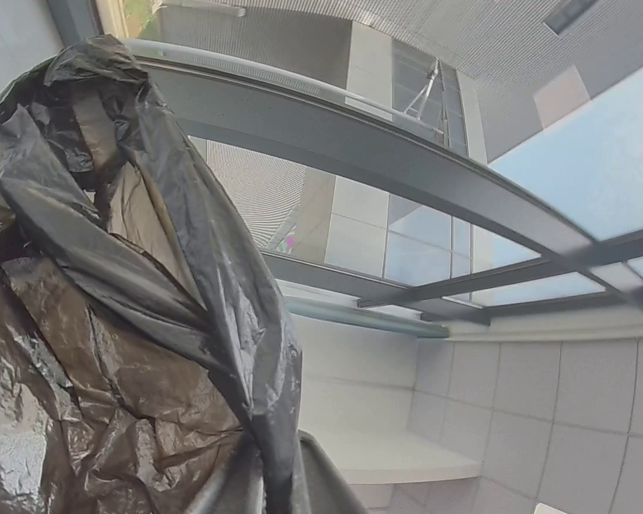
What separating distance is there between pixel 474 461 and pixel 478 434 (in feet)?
0.578

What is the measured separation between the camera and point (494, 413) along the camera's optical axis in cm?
165.4

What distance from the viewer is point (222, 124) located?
674mm

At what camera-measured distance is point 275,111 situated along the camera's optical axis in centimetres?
72.0

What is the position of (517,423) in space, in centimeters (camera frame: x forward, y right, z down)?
(145.1, 113.8, 90.4)

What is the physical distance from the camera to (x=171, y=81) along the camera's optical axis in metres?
0.640

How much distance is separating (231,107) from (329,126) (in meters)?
0.252

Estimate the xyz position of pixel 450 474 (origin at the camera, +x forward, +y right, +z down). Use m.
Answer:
(1.548, 0.827, 1.288)

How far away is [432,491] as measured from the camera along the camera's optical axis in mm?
1583

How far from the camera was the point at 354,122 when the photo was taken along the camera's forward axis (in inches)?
31.26

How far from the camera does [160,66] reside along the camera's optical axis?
2.031 feet

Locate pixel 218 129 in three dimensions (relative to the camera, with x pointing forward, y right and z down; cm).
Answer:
(67.4, -23.8, -31.0)

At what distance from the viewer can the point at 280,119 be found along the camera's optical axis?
72.1cm

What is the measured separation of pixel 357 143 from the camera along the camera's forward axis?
2.580 ft
